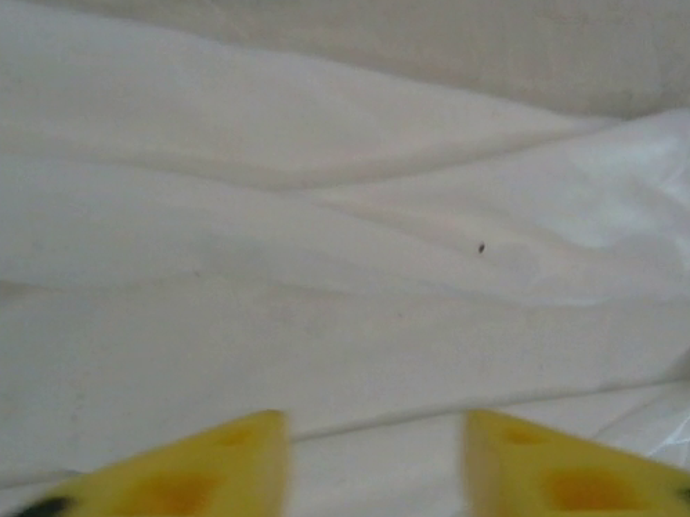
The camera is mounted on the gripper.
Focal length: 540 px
depth of pixel (x=544, y=219)
Report lengths in inches. Format: JSON
Answer:
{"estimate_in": 10.0}
How far back from pixel (x=61, y=119) is pixel (x=557, y=71) along the optical axis (inches)? Format: JSON
Answer:
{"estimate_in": 3.0}
How far does the camera sit from pixel (x=18, y=143) (inches)? Format: JSON
Answer:
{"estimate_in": 6.4}
How far is pixel (x=227, y=172) from where the picture was taken (inches)? Format: JSON
Answer:
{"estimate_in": 7.5}
How far away does pixel (x=173, y=122) sit from the point where this was shot (inches)? Format: JSON
Answer:
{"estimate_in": 7.1}
What's the as-the-crow-flies distance from pixel (x=544, y=219) to pixel (x=61, y=119) (inches)? Format: JSON
Answer:
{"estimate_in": 8.0}
How long would a straight line from pixel (x=165, y=394) to pixel (x=18, y=143) be (inches)? Format: JSON
Answer:
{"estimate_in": 3.7}
